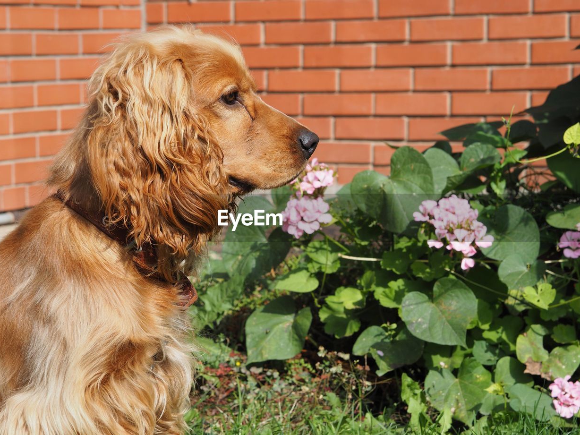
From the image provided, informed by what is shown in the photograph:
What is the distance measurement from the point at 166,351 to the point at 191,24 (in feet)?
4.33

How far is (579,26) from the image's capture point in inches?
170

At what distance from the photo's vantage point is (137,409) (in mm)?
2103

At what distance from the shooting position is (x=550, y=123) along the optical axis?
307 cm

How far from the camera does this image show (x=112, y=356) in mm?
2014

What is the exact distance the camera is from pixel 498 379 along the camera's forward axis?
274 cm

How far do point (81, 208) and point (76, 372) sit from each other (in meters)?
0.52

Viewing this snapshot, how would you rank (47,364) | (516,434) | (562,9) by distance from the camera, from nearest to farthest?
(47,364), (516,434), (562,9)

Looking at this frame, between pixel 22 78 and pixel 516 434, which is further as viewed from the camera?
pixel 22 78

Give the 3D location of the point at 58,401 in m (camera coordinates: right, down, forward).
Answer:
(-0.71, 0.56, 1.99)

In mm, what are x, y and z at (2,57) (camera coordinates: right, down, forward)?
(-2009, -1119, 4554)

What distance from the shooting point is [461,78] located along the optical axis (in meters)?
4.65

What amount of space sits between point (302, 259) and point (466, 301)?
3.45 ft

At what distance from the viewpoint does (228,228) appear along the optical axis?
3.35m

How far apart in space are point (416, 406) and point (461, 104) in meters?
2.71

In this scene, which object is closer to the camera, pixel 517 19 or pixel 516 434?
pixel 516 434

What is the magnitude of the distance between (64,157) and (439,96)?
3.16 meters

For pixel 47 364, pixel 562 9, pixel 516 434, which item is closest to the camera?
pixel 47 364

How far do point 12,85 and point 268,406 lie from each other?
3.13 m

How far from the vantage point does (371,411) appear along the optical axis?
9.54 ft

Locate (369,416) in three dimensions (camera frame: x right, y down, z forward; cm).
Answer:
(33, 82, 268)

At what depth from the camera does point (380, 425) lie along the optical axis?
2.64 metres

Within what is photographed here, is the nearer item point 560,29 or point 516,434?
point 516,434
